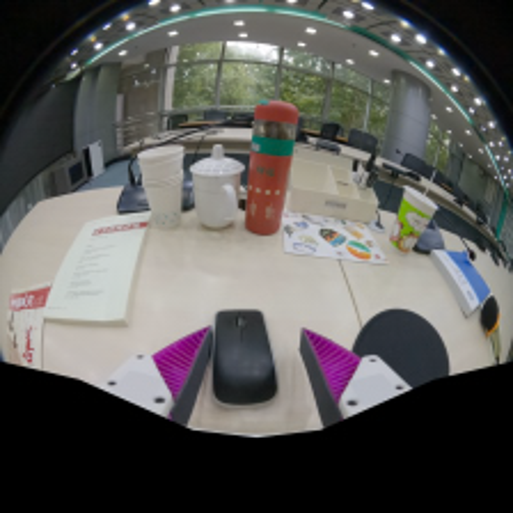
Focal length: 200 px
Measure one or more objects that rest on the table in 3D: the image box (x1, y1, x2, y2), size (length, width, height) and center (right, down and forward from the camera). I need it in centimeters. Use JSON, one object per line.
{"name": "black computer mouse", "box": [213, 311, 277, 405], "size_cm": [9.5, 5.3, 3.6], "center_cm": [-1.3, 9.4, 17.1]}

